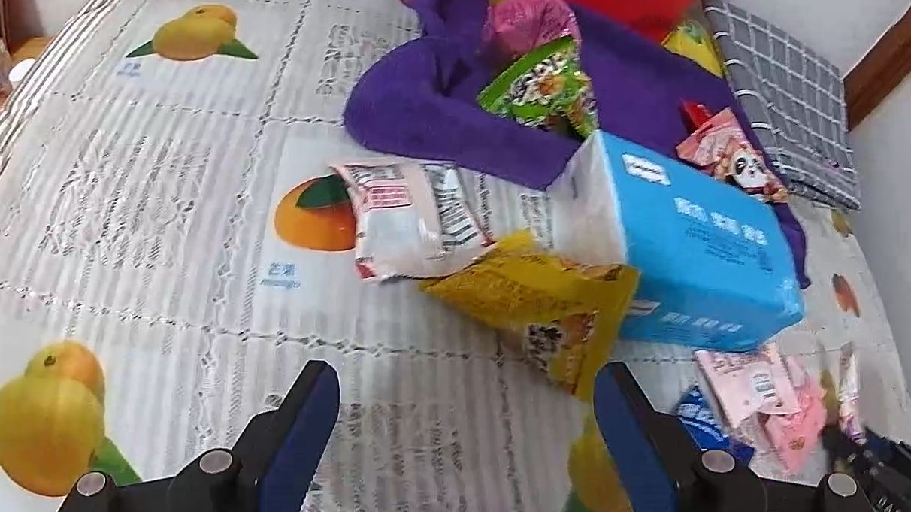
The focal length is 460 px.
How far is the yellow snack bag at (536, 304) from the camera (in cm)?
19.1
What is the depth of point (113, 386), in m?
0.133
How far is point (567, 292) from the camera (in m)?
0.172
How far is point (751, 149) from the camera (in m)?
0.325
